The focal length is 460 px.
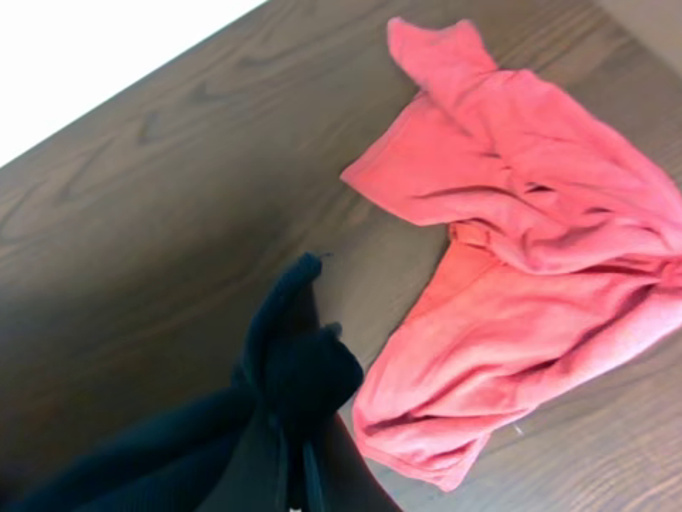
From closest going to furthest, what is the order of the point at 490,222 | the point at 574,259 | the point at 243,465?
1. the point at 243,465
2. the point at 574,259
3. the point at 490,222

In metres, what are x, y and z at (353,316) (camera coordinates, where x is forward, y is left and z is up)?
(0.494, -0.011, -0.064)

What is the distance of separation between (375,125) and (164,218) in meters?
0.279

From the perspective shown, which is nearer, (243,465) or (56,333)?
(243,465)

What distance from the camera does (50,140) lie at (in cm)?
60.3

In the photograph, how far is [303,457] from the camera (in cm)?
6.8

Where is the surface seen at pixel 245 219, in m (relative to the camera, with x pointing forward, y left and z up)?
(0.536, 0.114, 0.043)

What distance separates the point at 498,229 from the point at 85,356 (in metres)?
0.480

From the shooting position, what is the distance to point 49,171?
589 millimetres

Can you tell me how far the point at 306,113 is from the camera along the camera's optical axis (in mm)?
564

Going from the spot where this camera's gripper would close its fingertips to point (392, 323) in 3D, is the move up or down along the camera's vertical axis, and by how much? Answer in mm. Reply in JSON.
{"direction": "down", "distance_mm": 36}

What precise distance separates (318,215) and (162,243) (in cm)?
19.3

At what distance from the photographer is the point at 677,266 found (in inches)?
16.50

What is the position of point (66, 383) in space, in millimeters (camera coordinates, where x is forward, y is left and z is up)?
(508, 322, -150)

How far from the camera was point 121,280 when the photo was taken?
533 millimetres

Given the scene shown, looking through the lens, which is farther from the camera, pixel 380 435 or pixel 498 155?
pixel 498 155

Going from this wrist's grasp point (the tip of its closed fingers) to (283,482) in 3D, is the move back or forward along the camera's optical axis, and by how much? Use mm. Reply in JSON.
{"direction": "back", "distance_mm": 29}

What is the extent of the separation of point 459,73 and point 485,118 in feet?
0.211

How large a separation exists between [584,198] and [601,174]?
0.030 metres

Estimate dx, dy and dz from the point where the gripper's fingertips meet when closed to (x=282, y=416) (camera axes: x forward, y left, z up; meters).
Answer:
(-0.014, 0.000, 0.006)

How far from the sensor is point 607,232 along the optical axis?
0.425 m

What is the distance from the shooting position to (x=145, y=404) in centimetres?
49.1

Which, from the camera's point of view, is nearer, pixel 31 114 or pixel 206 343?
pixel 206 343

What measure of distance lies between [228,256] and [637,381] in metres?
0.424

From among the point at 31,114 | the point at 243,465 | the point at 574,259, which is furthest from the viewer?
the point at 31,114

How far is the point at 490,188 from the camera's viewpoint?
0.499 meters

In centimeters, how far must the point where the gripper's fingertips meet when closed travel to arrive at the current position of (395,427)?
37.6
